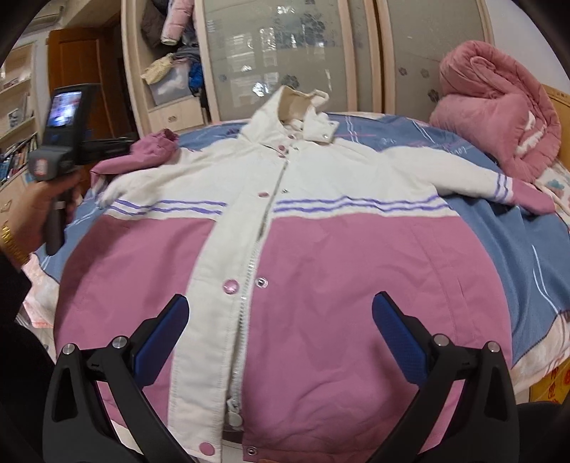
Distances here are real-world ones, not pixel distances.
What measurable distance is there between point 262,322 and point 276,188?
225 mm

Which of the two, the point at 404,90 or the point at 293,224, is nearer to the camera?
the point at 293,224

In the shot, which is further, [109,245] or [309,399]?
[109,245]

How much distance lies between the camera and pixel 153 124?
3.986ft

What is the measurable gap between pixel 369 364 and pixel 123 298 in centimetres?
23.7

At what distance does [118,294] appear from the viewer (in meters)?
0.180

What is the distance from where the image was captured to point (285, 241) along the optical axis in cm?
22.2

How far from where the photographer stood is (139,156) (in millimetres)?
372

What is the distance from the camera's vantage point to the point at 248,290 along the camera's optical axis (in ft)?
0.626

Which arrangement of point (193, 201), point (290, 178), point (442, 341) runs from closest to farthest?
point (442, 341) < point (193, 201) < point (290, 178)

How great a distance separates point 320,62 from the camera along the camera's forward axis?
34.19 inches

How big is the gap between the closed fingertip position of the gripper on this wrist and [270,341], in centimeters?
6.2

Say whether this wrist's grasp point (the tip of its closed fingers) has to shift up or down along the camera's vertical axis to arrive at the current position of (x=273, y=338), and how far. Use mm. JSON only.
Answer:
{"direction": "down", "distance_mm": 49}

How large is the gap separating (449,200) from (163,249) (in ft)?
1.322

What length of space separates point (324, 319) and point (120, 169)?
45.9 cm

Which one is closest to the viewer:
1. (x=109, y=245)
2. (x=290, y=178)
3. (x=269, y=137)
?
(x=109, y=245)

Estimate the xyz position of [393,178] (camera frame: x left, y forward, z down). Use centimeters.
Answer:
(-17.7, 30.7, -8.5)

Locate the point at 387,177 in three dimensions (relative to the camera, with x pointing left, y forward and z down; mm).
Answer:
(-169, 314, -87)

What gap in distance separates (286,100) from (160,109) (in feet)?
3.600

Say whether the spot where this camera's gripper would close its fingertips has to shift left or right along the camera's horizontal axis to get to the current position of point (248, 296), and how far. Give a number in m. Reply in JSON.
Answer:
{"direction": "left", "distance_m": 0.030}

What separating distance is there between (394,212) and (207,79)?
1241 mm

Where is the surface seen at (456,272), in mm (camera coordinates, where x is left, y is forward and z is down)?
(-165, 156, 37)

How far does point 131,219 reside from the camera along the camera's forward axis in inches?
10.72

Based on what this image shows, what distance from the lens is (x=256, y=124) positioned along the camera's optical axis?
0.517 m

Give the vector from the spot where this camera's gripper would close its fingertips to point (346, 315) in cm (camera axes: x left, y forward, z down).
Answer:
(-5.1, 3.2, 3.0)

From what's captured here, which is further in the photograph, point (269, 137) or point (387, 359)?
point (269, 137)

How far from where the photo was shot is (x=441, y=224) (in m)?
0.206
